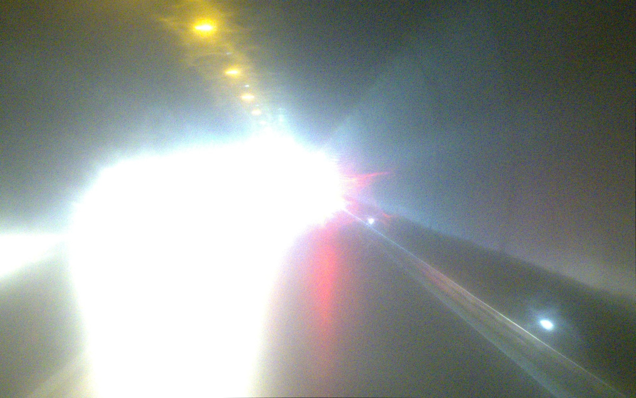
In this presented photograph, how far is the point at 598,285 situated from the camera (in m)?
12.9

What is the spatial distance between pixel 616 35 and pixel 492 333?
3693 millimetres

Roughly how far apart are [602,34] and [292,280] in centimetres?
1503

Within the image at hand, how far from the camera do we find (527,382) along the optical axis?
7818mm

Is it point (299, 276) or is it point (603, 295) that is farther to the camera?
point (299, 276)

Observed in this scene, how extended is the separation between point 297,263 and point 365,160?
296 centimetres

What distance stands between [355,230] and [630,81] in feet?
49.6

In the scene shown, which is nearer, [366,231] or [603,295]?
[603,295]

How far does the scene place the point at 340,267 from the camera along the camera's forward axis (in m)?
27.1

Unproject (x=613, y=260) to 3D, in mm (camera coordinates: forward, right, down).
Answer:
(12925, 3391, 744)

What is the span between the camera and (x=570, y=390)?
7814 millimetres

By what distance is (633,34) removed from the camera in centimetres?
1193

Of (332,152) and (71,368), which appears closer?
(71,368)

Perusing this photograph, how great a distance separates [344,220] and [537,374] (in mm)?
18574

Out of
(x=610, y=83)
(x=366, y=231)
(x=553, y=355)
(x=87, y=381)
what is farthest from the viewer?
(x=366, y=231)

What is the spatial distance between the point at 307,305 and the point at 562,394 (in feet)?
63.6

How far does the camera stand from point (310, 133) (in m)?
27.2

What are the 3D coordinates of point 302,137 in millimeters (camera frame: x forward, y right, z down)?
(27204, -308, -1370)

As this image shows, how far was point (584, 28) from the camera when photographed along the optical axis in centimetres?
1410

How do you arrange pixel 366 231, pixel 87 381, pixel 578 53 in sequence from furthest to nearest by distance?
pixel 366 231 > pixel 578 53 > pixel 87 381

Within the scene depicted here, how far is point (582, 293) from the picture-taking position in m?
12.6

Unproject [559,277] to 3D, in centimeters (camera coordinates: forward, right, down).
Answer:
(1438, 309, 104)

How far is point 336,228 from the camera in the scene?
2713cm
